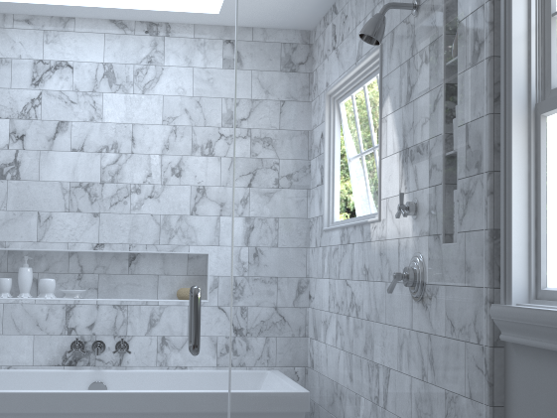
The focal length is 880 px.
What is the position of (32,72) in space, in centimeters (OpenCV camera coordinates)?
(-198, -109, 702)

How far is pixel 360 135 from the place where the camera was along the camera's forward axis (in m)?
6.91

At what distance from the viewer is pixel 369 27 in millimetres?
6336

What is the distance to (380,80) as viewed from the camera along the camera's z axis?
6561 millimetres

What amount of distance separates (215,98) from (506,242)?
201 inches

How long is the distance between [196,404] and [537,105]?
3.57 meters

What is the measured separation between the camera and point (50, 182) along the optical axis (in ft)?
21.7

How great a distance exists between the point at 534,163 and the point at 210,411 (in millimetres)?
3511

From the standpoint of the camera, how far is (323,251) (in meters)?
6.65

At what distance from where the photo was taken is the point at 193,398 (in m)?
5.40

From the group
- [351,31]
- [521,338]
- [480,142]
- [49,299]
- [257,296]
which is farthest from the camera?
[351,31]

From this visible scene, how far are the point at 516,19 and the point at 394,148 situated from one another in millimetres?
3783

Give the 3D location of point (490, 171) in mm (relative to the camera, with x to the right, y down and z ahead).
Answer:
(591, -105, 2479)

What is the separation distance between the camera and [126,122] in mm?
6968

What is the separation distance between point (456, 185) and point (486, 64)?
10.9 feet

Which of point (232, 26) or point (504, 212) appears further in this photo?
point (232, 26)

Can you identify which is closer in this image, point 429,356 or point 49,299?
point 429,356

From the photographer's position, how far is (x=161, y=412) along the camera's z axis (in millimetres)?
5334

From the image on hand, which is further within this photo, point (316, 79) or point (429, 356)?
point (316, 79)

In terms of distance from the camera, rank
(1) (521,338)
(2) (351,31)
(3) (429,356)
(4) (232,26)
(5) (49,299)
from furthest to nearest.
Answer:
(4) (232,26), (2) (351,31), (5) (49,299), (3) (429,356), (1) (521,338)

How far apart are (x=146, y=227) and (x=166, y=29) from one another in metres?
1.87

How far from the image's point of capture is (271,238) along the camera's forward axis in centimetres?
685

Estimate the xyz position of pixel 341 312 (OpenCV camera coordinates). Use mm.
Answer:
(435, 720, 6150)
